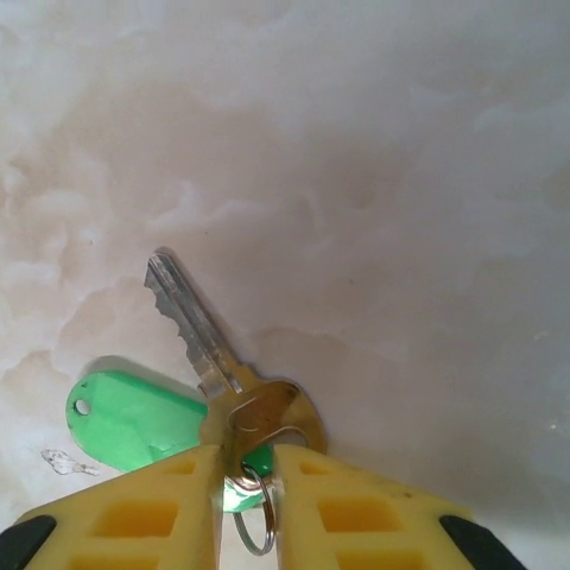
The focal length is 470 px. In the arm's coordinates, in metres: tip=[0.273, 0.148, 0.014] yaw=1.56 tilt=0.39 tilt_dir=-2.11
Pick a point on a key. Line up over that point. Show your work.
Key: at (254, 410)
Going straight down, the gripper lands at: (252, 460)
Gap right in the picture ≈ 0.000 m
Gap up in the picture ≈ 0.011 m
Picture right, in the arm's axes = (cos(yaw), sin(yaw)) = (cos(1.56), sin(1.56)) = (0.011, 1.000)
Picture up, in the arm's axes = (-sin(yaw), cos(yaw)) = (-1.000, 0.011)
Move = gap right * picture right + gap up * picture up = 0.000 * (0.011, 1.000) + 0.011 * (-1.000, 0.011) = (-0.011, 0.000) m
Target = tip + move = (0.273, 0.148) + (-0.011, 0.000) = (0.262, 0.148) m
Distance to move = sqrt((-0.011)^2 + 0.000^2) = 0.011 m
Lined up before the move (within 0.02 m)? 0.011 < 0.02, so yes
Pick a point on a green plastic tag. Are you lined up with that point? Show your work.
Green plastic tag: at (128, 422)
Going straight down, the gripper lands at: (252, 460)
Gap right in the picture ≈ -0.030 m
Gap up in the picture ≈ 0.003 m
Picture right, in the arm's axes = (cos(yaw), sin(yaw)) = (cos(1.56), sin(1.56)) = (0.011, 1.000)
Picture up, in the arm's axes = (-sin(yaw), cos(yaw)) = (-1.000, 0.011)
Move = gap right * picture right + gap up * picture up = -0.030 * (0.011, 1.000) + 0.003 * (-1.000, 0.011) = (-0.003, -0.030) m
Target = tip + move = (0.273, 0.148) + (-0.003, -0.030) = (0.270, 0.118) m
Distance to move = sqrt((-0.003)^2 + (-0.030)^2) = 0.030 m
Lined up (within 0.02 m)? 0.030 >= 0.02, so no
